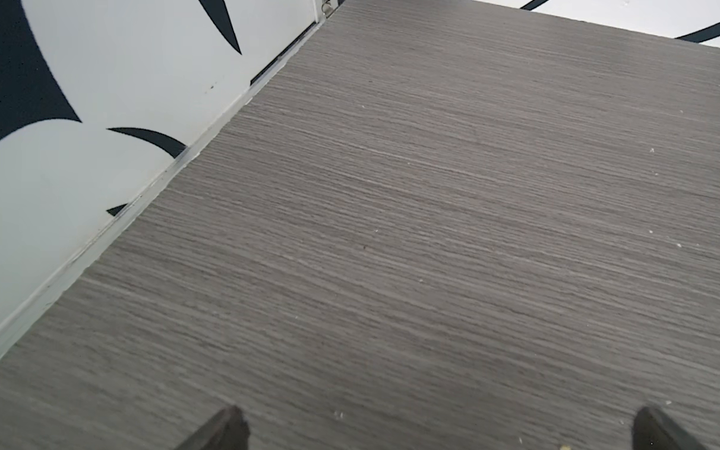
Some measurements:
| nearest pick (the spot at pixel column 627, row 155, the spot at pixel column 438, row 382) | spot at pixel column 438, row 382 |
| farther-by the spot at pixel column 537, row 157 vs the spot at pixel column 174, row 402 (mm) | 61 |
| closer to camera (the spot at pixel column 117, row 345 vs the spot at pixel column 417, row 65) | spot at pixel column 117, row 345 |
| the spot at pixel column 659, row 299 z distance from camera (mm) | 175 |
| real distance the spot at pixel column 627, row 155 to the spot at pixel column 659, row 299 (mm) | 103 |
